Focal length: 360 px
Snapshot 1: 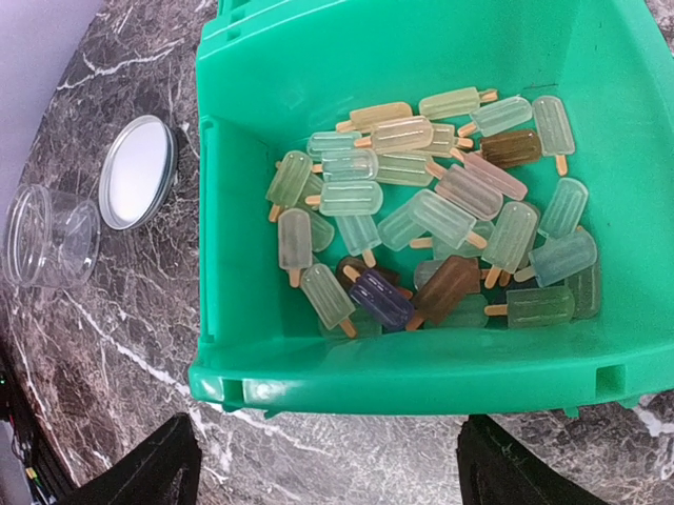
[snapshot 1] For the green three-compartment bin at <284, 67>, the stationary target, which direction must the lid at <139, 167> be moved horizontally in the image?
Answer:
right
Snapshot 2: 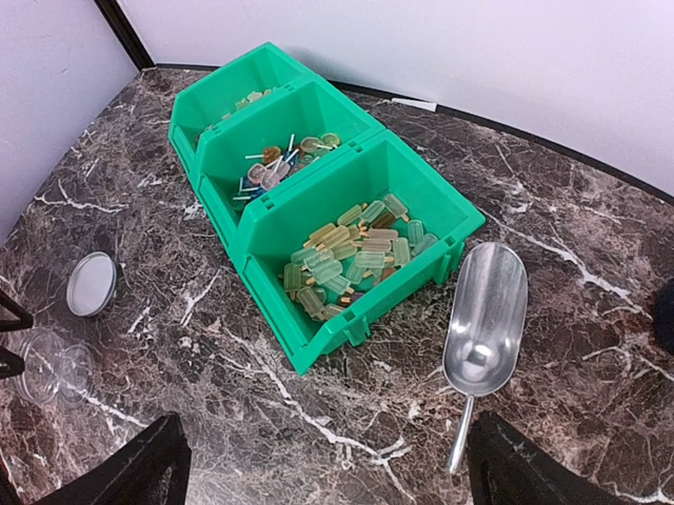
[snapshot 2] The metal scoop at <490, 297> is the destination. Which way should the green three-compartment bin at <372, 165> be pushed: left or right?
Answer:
right
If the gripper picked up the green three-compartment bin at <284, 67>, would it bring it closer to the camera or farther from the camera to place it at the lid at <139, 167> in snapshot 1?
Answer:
farther
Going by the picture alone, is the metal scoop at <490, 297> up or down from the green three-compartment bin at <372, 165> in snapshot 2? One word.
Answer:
down
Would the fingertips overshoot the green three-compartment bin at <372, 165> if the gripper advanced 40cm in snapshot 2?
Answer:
yep
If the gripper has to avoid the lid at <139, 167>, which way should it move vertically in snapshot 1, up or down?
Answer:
down
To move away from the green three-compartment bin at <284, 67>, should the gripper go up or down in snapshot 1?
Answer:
down
